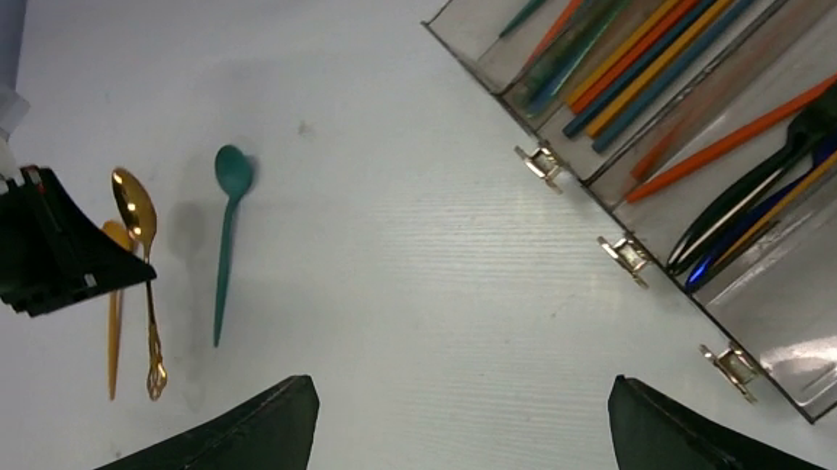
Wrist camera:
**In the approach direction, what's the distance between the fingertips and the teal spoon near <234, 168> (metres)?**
Roughly 0.331 metres ahead of the tips.

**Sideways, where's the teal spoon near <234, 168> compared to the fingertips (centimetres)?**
Probably 19.7 centimetres left.

